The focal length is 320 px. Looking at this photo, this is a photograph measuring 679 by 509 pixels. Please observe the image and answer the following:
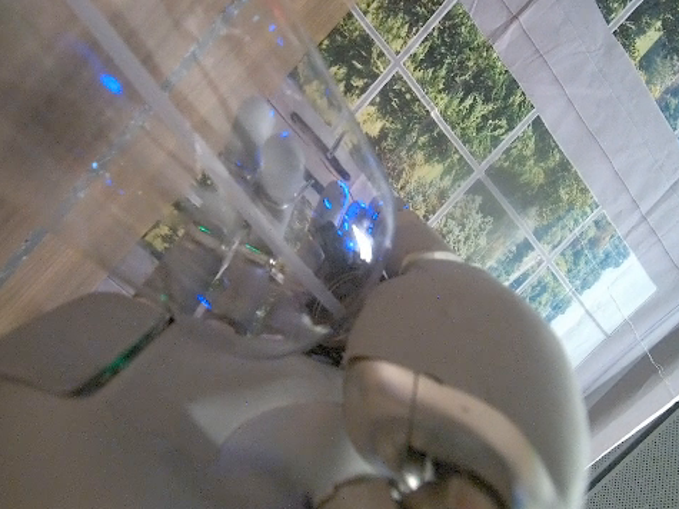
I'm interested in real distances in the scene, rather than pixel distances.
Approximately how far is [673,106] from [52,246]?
0.828 metres

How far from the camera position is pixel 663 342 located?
0.631 m

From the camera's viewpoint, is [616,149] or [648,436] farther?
[648,436]

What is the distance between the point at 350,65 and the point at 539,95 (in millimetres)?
291

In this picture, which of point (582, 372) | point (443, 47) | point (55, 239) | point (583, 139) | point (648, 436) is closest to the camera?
point (55, 239)

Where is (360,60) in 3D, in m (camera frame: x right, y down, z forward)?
(0.028, -0.248, 0.456)

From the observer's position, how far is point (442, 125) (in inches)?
19.55

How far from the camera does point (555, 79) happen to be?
19.97 inches

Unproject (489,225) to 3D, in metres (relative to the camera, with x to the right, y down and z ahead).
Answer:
(0.243, -0.043, 0.538)

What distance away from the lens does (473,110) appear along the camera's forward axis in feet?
1.636

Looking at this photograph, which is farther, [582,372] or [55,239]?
[582,372]

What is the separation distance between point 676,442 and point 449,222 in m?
1.248

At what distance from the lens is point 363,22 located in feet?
1.476

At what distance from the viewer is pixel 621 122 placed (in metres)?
0.536

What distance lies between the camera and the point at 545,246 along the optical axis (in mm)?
561

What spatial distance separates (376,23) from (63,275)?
1.536 ft

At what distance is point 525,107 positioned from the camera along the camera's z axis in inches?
20.01

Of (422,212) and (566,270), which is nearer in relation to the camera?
(422,212)

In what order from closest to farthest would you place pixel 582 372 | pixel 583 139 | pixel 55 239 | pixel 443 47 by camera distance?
pixel 55 239
pixel 443 47
pixel 583 139
pixel 582 372

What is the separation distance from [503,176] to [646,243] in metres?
0.297

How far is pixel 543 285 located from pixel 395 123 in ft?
1.204

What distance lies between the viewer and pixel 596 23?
19.78 inches

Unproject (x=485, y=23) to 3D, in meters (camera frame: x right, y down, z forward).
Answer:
(0.205, -0.302, 0.477)
